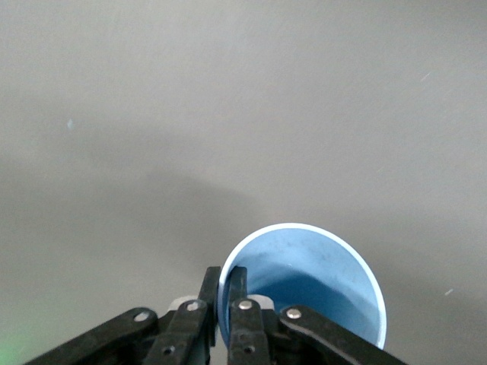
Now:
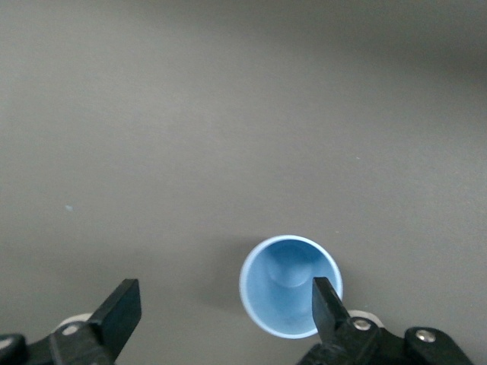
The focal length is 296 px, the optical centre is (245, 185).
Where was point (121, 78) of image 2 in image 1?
out of view
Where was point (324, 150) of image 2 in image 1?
[378, 64]
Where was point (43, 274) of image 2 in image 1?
[53, 194]
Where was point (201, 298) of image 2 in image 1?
[218, 229]
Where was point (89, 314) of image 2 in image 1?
[104, 237]
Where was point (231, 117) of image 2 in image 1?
[258, 11]
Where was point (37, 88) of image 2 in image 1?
out of view
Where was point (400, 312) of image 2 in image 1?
[434, 258]
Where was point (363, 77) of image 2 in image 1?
out of view
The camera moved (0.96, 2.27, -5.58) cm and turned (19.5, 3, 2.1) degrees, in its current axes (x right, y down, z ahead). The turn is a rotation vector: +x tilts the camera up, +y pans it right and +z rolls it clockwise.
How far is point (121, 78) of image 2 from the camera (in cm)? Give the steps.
Same point in image 1: out of view, so can't triangulate
Depth ~ 39.5 cm
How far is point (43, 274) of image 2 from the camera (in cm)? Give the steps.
Same point in image 1: (53, 194)
Lens distortion: small
Corrected for the turn = (53, 194) rotated by (-19.5, -3, -2.1) degrees = (16, 311)
Disparity in y = 311 - 274 = 37 px
Pixels from centre = 311 - 185 = 126 px
Depth = (focal length * move down - pixels from centre * move ahead) / disparity = (296 * 2.27 - 126 * (-5.58)) / 37 = (671.92 - (-703.08)) / 37 = 1375 / 37 = 37.2 cm
